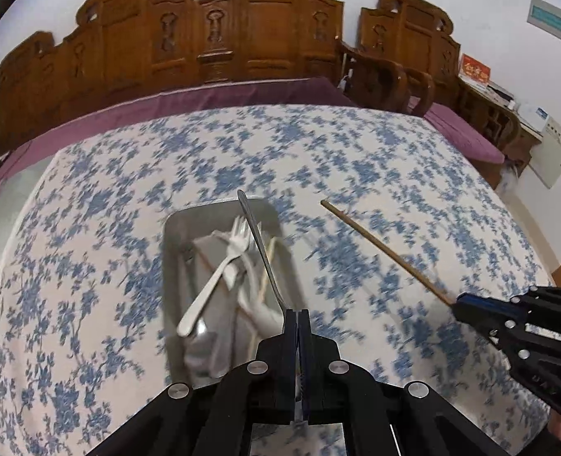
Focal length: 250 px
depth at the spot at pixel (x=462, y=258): 12.2 in
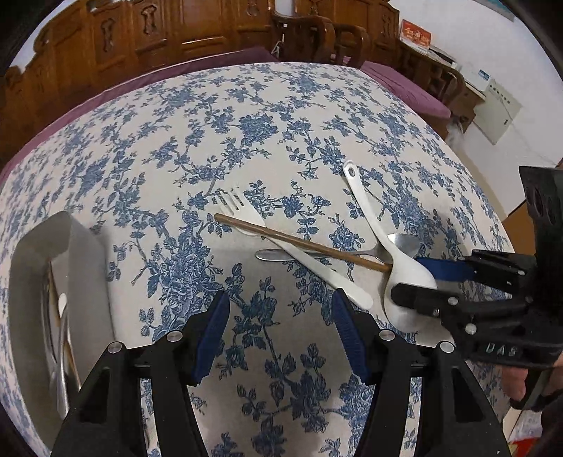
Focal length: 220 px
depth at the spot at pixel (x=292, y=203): 7.6 in
